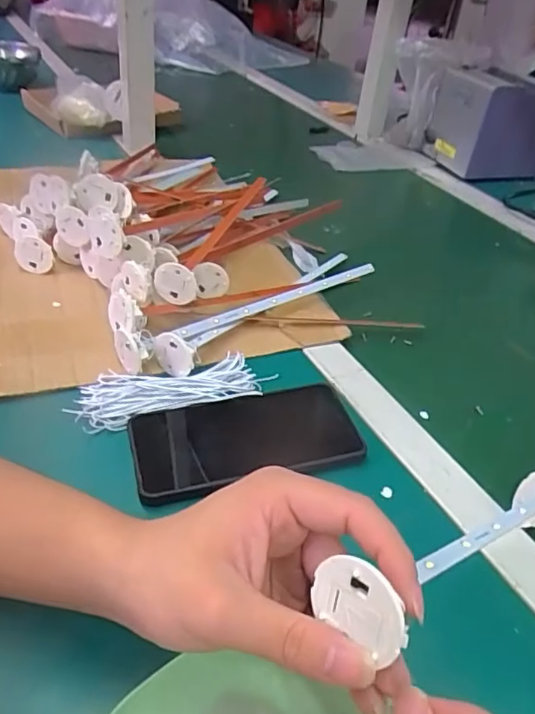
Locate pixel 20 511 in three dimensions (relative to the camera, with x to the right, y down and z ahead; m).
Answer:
(-0.119, 0.075, 0.269)

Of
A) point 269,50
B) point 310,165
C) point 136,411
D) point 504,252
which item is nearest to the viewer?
point 136,411

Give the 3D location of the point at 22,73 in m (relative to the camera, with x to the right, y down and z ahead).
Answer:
(-0.391, -0.452, 0.883)

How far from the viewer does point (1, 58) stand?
0.872 metres

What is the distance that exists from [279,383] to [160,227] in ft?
0.654

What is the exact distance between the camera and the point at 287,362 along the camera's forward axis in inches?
19.01

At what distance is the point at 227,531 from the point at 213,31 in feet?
4.017

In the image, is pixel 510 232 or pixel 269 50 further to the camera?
pixel 269 50

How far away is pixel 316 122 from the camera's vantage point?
1.032 m

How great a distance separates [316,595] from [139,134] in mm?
725

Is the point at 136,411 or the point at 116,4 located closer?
the point at 136,411

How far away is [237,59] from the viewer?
1.208m

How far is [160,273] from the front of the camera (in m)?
0.471

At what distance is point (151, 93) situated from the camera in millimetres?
742

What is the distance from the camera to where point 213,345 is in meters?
0.480

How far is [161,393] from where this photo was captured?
0.426m

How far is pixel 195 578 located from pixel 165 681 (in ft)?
0.345

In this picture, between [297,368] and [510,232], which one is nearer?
[297,368]

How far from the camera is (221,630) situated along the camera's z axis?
0.660 feet

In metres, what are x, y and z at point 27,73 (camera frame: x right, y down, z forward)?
(-0.382, -0.452, 0.884)

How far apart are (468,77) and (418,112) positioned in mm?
97

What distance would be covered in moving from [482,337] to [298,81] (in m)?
0.972

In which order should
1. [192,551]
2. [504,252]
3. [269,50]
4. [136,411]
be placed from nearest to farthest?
[192,551]
[136,411]
[504,252]
[269,50]
